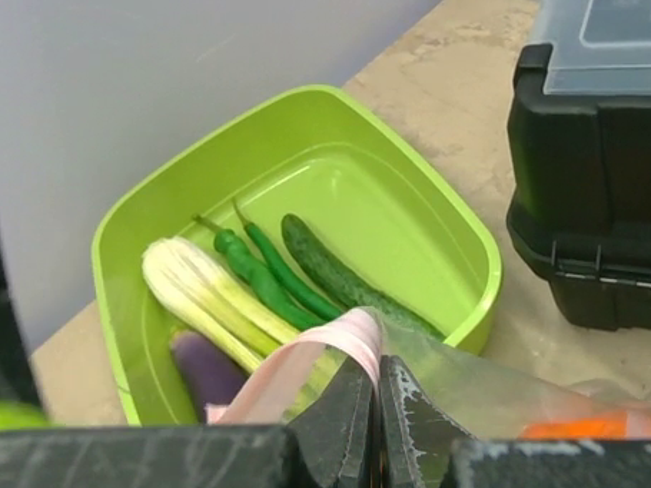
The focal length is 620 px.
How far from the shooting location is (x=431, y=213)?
51.2 centimetres

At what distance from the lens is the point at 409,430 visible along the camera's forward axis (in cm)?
9.1

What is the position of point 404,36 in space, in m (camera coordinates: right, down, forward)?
(0.098, -0.257, 0.751)

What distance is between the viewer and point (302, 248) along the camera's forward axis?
55.7 cm

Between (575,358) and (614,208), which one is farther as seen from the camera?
(575,358)

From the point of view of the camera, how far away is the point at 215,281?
56.6 cm

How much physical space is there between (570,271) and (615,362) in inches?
4.34

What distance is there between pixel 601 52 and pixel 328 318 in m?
0.30

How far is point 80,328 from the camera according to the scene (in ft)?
2.17

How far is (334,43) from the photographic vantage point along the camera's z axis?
0.73m

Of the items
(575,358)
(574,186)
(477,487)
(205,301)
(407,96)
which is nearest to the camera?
(477,487)

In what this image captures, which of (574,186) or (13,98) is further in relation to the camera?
(13,98)

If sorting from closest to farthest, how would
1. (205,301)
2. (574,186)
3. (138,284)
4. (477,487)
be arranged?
(477,487) < (574,186) < (205,301) < (138,284)

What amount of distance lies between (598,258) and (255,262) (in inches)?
13.02

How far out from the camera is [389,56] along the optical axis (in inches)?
29.06

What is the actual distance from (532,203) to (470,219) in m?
0.09

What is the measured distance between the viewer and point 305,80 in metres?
0.73

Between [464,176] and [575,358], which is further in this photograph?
[464,176]

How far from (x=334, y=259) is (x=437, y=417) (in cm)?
43.9

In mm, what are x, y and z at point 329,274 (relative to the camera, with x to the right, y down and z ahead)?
(5, 25, 525)

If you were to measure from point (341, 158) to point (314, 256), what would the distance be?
132 mm

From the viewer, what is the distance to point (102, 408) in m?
0.58

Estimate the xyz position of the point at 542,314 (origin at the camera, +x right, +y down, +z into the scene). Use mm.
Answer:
(163, 52, 453)
